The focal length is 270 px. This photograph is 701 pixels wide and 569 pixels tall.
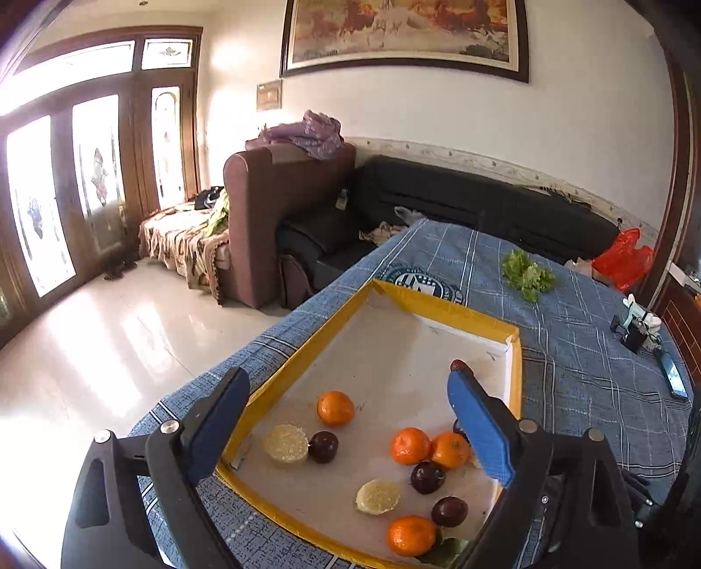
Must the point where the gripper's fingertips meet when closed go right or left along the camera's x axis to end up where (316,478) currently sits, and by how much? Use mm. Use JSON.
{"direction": "left", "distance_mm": 27}

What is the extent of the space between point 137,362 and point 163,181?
7.117 ft

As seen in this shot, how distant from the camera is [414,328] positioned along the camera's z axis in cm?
36.1

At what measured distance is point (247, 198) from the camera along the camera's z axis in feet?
3.735

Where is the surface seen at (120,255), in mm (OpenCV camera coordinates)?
(-2332, -395, 1995)

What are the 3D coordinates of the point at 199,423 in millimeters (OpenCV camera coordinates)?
(-48, 41, 70)

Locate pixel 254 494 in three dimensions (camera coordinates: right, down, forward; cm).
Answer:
(-7.2, 15.3, 15.4)

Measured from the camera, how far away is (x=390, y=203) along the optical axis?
1.547m

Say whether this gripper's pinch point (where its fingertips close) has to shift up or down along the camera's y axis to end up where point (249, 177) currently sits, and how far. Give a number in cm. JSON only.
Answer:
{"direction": "up", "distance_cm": 56.6}

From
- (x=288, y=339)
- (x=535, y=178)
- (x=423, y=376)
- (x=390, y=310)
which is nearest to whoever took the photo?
(x=423, y=376)

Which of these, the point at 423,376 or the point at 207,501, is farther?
the point at 423,376

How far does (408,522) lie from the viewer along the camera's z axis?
0.448 feet

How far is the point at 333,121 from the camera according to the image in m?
1.287

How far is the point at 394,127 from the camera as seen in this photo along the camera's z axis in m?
1.576

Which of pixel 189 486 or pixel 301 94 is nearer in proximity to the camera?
pixel 189 486

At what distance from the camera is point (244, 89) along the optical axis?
1907 mm

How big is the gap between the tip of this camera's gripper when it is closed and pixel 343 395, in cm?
11.9

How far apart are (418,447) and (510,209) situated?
148.6cm

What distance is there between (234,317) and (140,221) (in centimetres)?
187.3

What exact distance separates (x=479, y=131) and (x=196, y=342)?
83.59 inches

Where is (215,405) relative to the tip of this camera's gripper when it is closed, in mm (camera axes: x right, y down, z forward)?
(-46, 4, -51)

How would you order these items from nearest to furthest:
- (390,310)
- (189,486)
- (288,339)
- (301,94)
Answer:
(189,486) < (288,339) < (390,310) < (301,94)

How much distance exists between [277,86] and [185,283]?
6.026ft

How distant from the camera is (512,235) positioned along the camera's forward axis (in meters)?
1.275

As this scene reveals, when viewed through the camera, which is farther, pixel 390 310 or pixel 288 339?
pixel 390 310

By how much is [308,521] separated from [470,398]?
170 millimetres

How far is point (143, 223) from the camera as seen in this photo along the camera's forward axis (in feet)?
5.944
